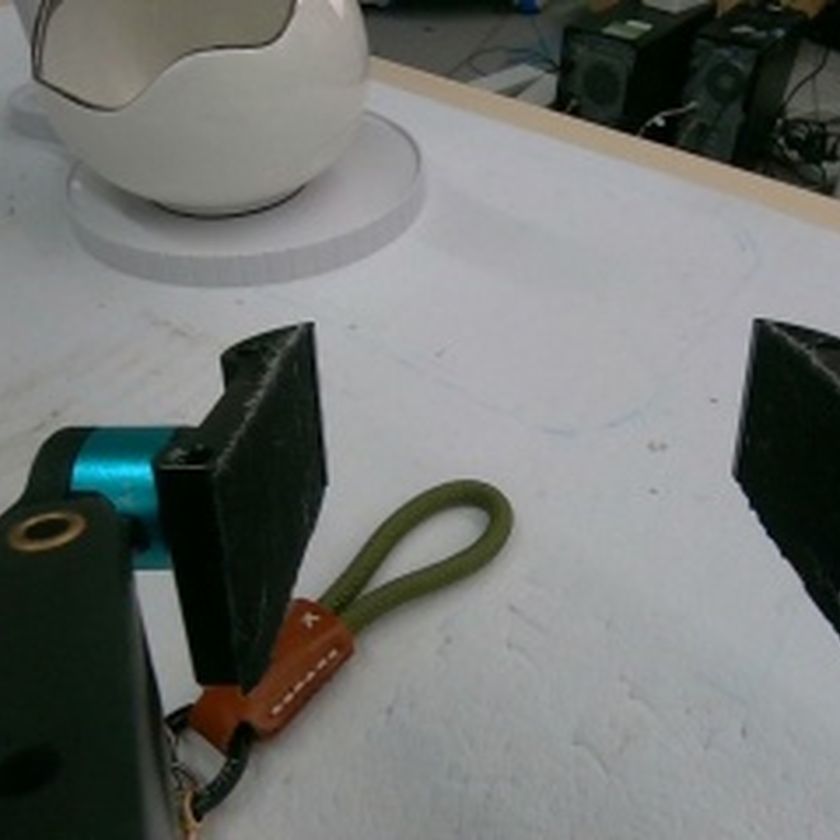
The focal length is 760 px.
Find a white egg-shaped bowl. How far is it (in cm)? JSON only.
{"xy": [239, 127], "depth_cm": 28.4}
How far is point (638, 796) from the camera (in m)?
0.17
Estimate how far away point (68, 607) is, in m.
0.06
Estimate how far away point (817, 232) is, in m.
0.36
